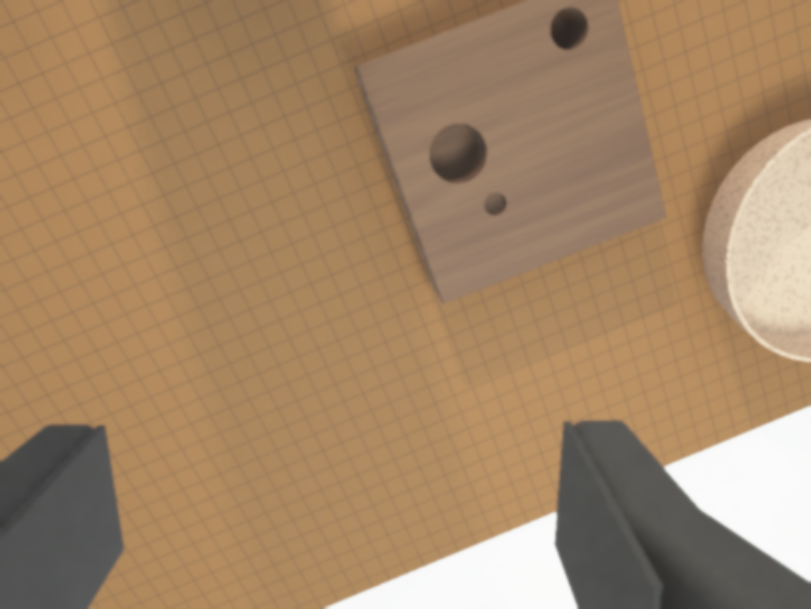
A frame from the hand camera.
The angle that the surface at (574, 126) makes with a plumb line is 90°.
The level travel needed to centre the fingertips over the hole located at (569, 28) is 12.0 centimetres.
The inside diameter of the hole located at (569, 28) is 1.4 centimetres.
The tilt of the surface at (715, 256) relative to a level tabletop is 81°.
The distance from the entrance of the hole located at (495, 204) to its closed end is 0.5 centimetres.
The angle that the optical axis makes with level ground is 71°.
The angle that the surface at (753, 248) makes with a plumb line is 90°.
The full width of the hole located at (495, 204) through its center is 0.9 centimetres.
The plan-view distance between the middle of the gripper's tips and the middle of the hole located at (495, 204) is 6.6 centimetres.
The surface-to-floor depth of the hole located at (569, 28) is 1.7 centimetres.
